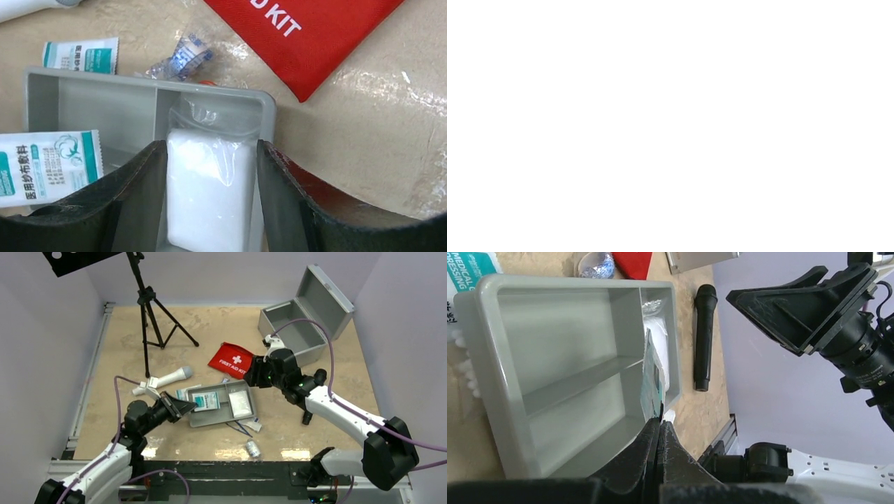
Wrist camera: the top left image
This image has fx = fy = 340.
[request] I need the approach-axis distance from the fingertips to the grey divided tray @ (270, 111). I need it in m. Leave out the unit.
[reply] 0.051
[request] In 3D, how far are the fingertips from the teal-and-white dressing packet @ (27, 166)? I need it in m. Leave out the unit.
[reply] 0.161
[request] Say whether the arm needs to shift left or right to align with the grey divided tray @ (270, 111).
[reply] right
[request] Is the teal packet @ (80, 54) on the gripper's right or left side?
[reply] left
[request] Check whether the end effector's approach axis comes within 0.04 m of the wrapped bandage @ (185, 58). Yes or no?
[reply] no
